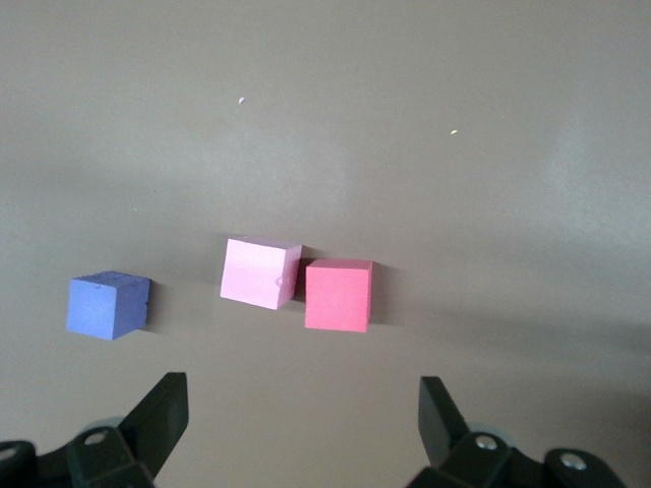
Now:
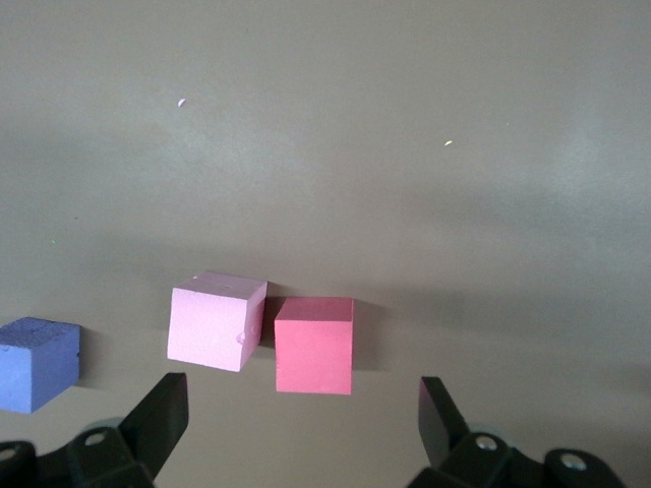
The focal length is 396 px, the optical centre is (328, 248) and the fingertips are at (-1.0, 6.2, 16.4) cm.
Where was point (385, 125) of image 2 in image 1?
[401, 118]
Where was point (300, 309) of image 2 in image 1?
[327, 263]
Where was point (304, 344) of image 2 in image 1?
[329, 288]
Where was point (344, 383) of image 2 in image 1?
[360, 322]
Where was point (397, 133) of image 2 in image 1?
[411, 124]
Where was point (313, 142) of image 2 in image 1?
[344, 132]
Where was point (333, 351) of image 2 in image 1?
[352, 294]
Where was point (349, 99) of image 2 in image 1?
[373, 97]
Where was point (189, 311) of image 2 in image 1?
[240, 258]
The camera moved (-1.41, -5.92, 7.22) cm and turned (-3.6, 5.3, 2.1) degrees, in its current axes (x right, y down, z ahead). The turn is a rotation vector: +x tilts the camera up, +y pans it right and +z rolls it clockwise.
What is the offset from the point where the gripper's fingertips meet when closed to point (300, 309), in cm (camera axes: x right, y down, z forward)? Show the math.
In image 1: (327, 263)
Lens distortion: small
Corrected for the turn = (327, 263) rotated by (3.6, -5.3, -2.1) degrees = (290, 239)
Disparity in y = 239 - 309 = -70 px
Pixels from centre = 239 - 248 = -9 px
Depth = (focal length * move down - pixels from centre * move ahead) / disparity = (396 * (-5.92) - (-9) * 7.22) / (-70) = (-2344.32 - (-64.98)) / (-70) = -2279.34 / (-70) = 32.6 cm
Right of the camera = (x - centre x) * depth / focal length = (300 - 328) * 32.6 / 396 = -2.3 cm
Down from the camera = (y - centre y) * depth / focal length = (309 - 248) * 32.6 / 396 = 5.0 cm
From the fingertips = (right, down, depth) - fingertips = (-2.3, 5.0, 32.6) - (-1.0, 6.2, 16.4) = (-1.3, -1.2, 16.2) cm
Between the fingers? no
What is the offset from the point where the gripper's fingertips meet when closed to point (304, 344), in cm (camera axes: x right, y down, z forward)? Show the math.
In image 1: (329, 288)
Lens distortion: small
Corrected for the turn = (329, 288) rotated by (3.6, -5.3, -2.1) degrees = (293, 264)
Disparity in y = 264 - 344 = -80 px
Pixels from centre = 264 - 248 = 16 px
Depth = (focal length * move down - pixels from centre * move ahead) / disparity = (396 * (-5.92) - 16 * 7.22) / (-80) = (-2344.32 - 115.52) / (-80) = -2459.84 / (-80) = 30.7 cm
Right of the camera = (x - centre x) * depth / focal length = (304 - 328) * 30.7 / 396 = -1.9 cm
Down from the camera = (y - centre y) * depth / focal length = (344 - 248) * 30.7 / 396 = 7.4 cm
From the fingertips = (right, down, depth) - fingertips = (-1.9, 7.4, 30.7) - (-1.0, 6.2, 16.4) = (-0.9, 1.2, 14.3) cm
Between the fingers? no
